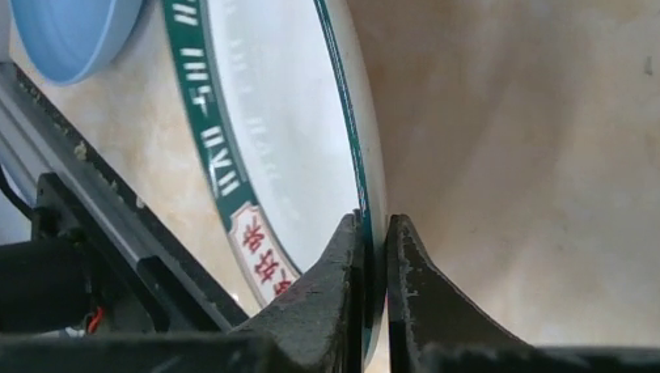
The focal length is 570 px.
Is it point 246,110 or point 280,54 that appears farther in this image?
point 246,110

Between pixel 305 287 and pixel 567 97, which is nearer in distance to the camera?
pixel 305 287

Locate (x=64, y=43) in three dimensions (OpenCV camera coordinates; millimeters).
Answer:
(-180, -98, 402)

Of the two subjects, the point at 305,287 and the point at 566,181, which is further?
the point at 566,181

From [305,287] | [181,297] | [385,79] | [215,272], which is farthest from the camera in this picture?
[181,297]

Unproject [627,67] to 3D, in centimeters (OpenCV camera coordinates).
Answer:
(8.0, -3.2, 14.3)

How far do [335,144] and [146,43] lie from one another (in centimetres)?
18.9

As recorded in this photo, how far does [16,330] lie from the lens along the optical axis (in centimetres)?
36.9

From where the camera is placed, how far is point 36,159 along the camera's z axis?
0.503m

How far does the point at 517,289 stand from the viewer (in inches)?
6.96

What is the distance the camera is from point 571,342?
0.165m

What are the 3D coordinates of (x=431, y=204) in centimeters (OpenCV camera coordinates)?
(3.6, 0.6, 19.8)

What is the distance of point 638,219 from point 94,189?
0.380 meters

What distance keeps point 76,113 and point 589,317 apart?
0.385 metres

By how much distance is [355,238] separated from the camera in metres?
0.123

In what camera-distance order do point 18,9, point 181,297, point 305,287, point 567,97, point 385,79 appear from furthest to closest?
point 18,9, point 181,297, point 385,79, point 567,97, point 305,287

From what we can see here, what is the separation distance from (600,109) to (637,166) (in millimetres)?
19

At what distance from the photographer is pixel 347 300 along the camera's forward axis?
92 millimetres

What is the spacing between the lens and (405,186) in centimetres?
20.6

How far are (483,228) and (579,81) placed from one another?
5.7cm

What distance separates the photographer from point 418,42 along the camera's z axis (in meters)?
0.194

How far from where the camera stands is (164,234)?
14.21 inches

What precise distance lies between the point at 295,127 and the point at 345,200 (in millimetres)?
40
